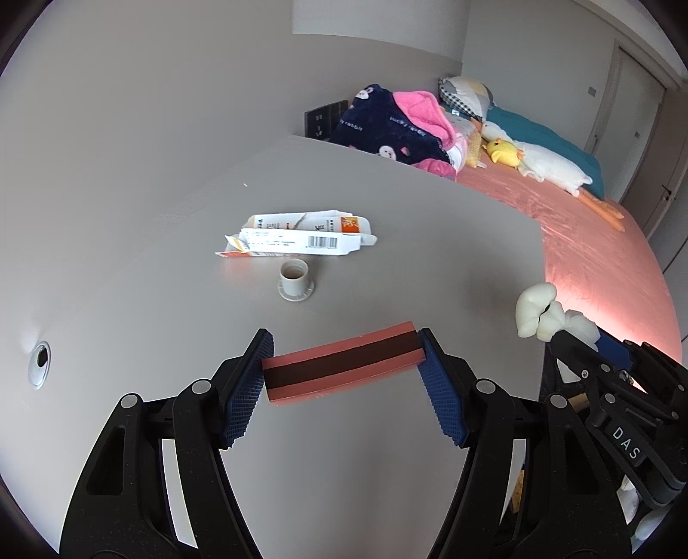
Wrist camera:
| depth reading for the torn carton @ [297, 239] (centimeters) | 22 |
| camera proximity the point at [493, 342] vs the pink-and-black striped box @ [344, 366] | pink-and-black striped box @ [344, 366] |
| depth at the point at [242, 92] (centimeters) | 33 |
